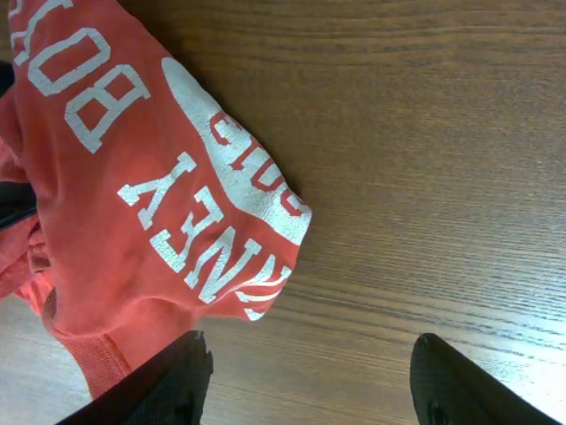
Query: After a 20 centimetres push forward along its pointing axis, is the end effector still shy of the fabric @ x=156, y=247?
Result: No
Query: If I wanted my jaws lined up with the fabric, how far would I slide sideways? A rough figure will do. Spell it out.
Result: Seven centimetres left
